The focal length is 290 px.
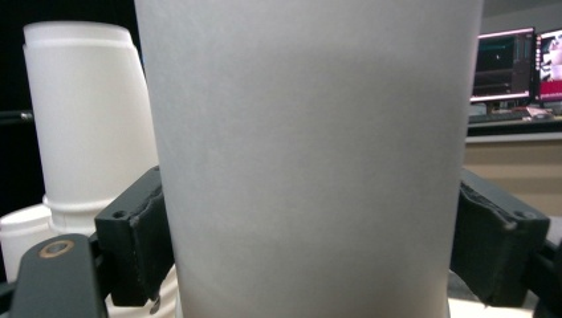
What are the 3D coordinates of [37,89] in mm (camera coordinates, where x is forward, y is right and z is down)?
(186, -157, -45)

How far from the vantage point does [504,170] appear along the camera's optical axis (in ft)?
4.315

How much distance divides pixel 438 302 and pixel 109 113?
0.668 ft

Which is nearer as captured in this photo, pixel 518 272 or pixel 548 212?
pixel 518 272

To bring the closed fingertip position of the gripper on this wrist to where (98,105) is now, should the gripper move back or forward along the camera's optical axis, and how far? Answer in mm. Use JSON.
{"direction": "forward", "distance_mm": 74}

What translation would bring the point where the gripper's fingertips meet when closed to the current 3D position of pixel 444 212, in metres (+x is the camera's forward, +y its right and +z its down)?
(-0.053, 0.025, 0.005)

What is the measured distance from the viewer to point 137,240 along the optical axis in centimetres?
6.4

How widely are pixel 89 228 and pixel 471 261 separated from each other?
0.204 meters

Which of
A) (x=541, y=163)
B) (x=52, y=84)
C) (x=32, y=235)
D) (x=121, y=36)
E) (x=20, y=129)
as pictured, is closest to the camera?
(x=52, y=84)

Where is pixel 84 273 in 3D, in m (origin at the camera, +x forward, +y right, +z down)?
(0.053, -0.037, 0.021)

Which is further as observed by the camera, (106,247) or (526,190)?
(526,190)

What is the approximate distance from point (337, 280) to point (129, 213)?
4.7cm

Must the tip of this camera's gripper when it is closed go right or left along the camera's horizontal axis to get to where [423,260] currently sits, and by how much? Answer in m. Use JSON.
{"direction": "right", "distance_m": 0.021}

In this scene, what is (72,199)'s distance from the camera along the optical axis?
0.595ft

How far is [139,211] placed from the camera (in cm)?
6.7

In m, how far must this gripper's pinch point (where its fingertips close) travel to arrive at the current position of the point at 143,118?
0.147

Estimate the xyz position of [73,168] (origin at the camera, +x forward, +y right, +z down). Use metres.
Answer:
(0.181, -0.131, 0.006)

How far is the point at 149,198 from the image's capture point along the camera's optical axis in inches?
2.82

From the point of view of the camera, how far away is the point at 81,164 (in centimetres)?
18.2

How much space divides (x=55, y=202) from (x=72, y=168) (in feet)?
0.082

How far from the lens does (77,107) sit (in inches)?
7.18

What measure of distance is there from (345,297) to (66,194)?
19.4cm

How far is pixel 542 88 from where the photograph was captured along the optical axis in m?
1.489

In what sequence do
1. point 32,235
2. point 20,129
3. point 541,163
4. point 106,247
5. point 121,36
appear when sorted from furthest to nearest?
point 541,163
point 20,129
point 32,235
point 121,36
point 106,247

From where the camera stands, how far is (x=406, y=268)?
0.189ft

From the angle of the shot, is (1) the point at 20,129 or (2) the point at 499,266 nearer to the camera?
(2) the point at 499,266

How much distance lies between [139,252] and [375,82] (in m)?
0.060
